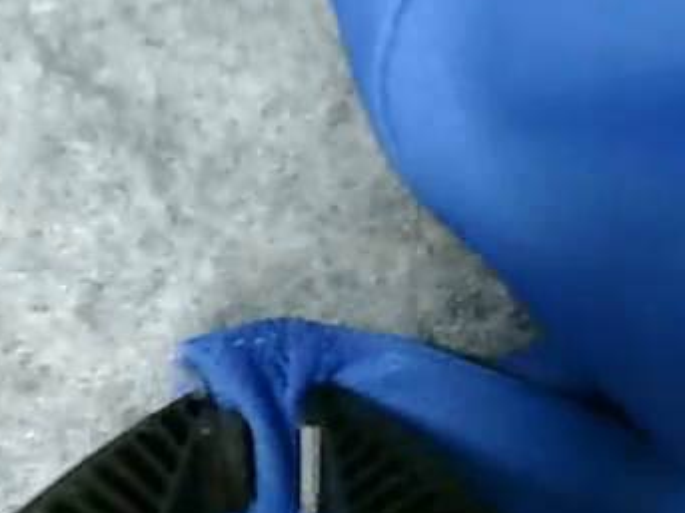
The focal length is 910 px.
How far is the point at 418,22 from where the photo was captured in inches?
4.22

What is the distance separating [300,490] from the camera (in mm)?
123

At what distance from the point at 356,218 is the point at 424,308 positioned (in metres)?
0.017

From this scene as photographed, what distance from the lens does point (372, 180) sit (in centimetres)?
12.3

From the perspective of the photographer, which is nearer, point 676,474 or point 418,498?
point 418,498

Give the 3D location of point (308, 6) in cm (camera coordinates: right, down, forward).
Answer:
(-0.4, -3.1, 11.3)

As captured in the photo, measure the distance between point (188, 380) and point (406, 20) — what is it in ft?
0.197

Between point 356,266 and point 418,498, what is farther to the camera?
point 356,266

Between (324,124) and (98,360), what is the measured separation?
0.156 feet

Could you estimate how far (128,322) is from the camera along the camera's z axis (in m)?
0.128

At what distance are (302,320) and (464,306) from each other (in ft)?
0.076

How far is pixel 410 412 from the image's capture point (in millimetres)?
129

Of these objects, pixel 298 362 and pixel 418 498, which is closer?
pixel 418 498

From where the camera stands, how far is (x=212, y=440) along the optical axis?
0.388 feet

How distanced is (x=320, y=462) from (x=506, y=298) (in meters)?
0.036

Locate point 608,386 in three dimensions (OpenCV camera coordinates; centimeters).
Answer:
(3.6, 1.7, 12.5)

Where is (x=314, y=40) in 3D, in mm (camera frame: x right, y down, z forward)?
(-4, -27, 115)

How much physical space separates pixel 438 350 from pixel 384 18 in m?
0.048

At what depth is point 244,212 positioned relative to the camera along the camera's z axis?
0.404 ft

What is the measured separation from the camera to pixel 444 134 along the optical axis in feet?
0.368

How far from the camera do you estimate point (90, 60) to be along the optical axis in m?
0.113
